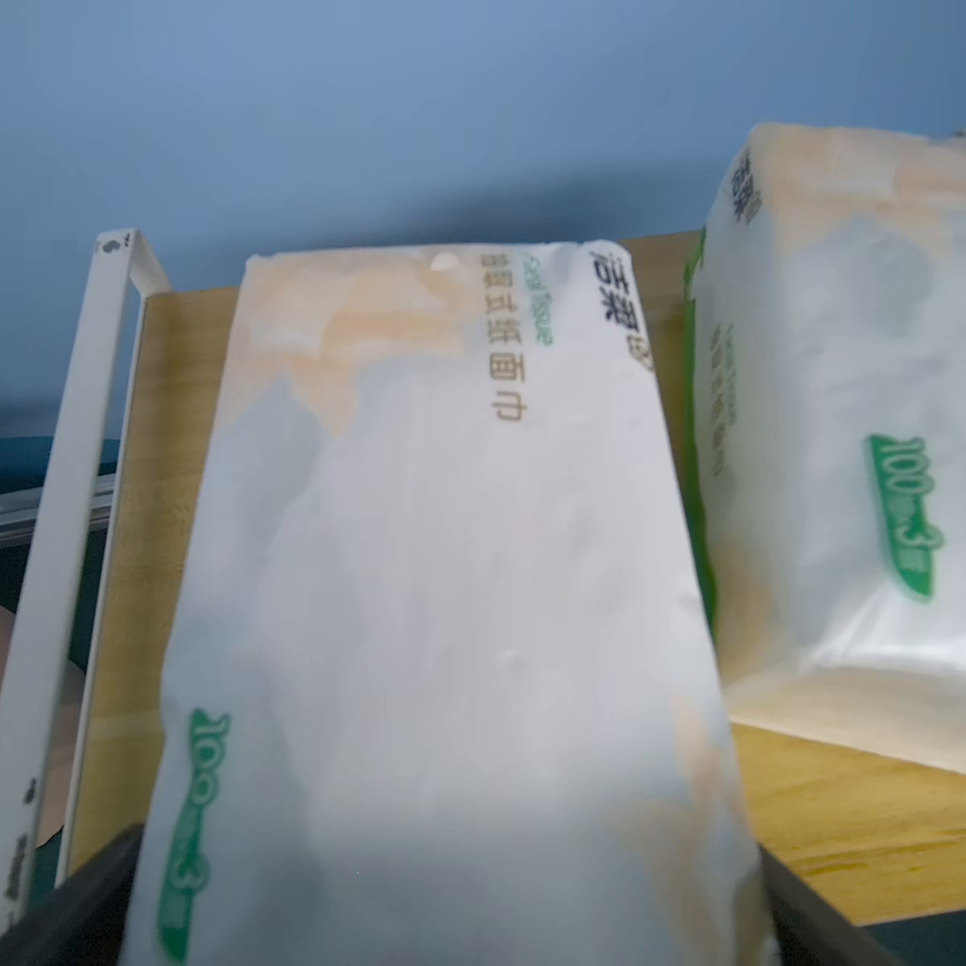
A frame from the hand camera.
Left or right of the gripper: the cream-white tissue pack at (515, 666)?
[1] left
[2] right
[2]
